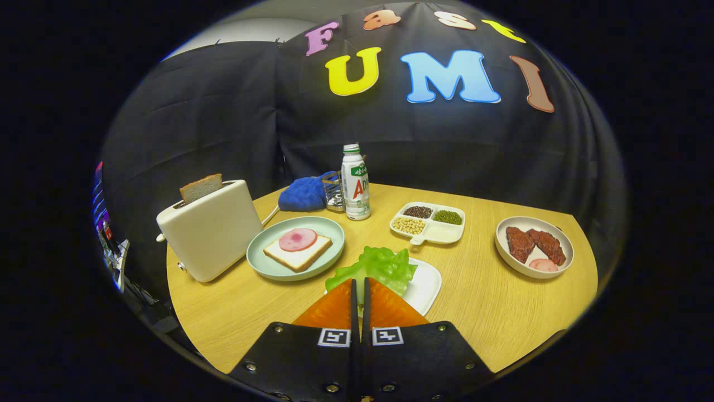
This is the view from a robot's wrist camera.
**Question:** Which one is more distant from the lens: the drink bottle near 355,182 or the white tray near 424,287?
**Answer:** the drink bottle

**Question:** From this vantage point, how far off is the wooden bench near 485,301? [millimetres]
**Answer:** roughly 190 millimetres

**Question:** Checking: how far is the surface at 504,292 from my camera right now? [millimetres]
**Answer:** roughly 192 millimetres

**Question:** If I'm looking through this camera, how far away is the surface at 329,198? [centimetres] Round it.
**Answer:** roughly 55 centimetres

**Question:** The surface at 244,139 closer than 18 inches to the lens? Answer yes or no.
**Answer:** no

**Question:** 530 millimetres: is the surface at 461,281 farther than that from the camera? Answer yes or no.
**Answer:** no

